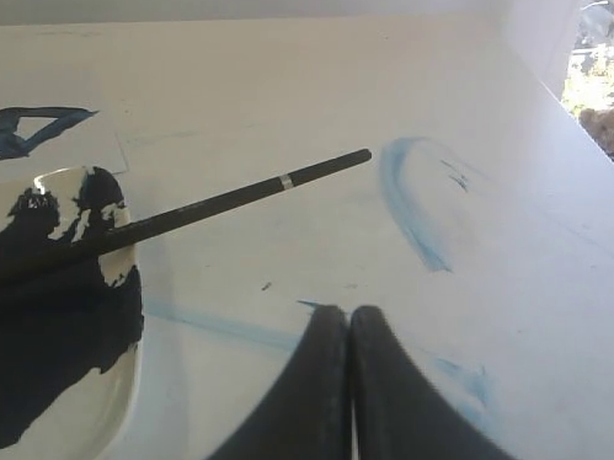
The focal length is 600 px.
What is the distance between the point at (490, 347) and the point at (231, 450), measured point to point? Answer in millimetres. 263 mm.
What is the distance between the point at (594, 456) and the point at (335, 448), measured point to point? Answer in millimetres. 238 mm.
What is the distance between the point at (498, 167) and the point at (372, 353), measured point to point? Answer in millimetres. 376 mm.
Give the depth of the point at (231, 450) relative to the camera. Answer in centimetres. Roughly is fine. 8 cm.
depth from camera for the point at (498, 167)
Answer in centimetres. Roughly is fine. 44 cm.
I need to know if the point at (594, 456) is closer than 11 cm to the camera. No.
